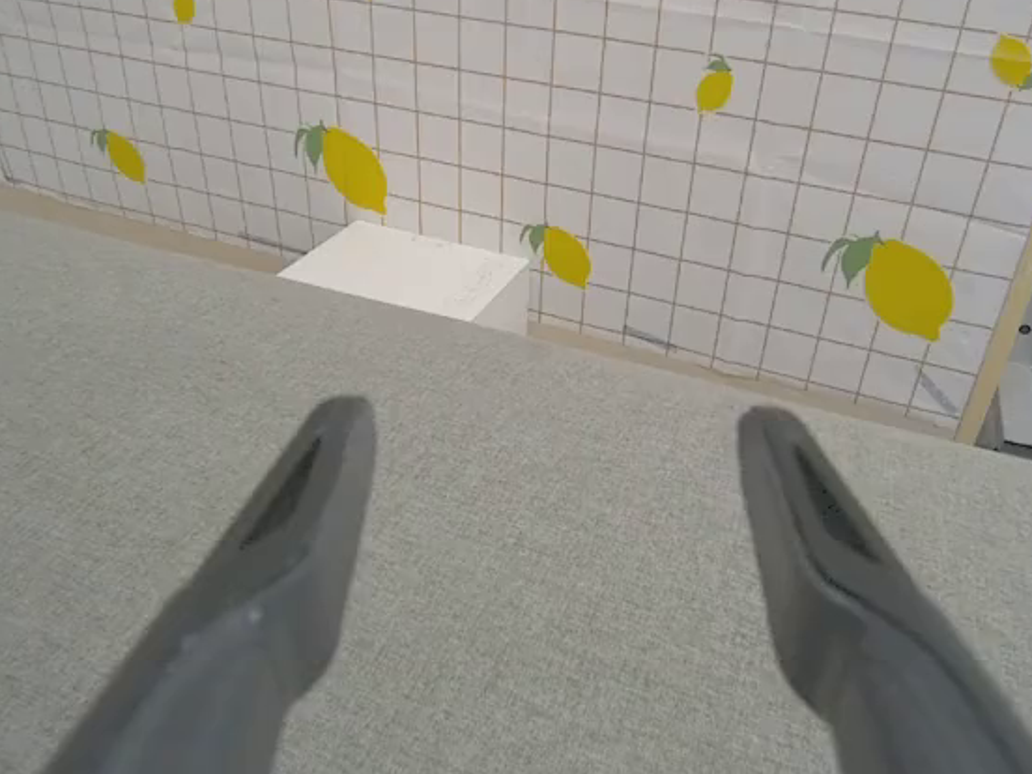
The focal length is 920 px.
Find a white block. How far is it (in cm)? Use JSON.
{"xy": [401, 268], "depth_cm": 98.2}
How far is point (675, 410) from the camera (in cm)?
40.4
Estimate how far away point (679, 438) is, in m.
0.380
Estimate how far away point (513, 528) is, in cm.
32.0
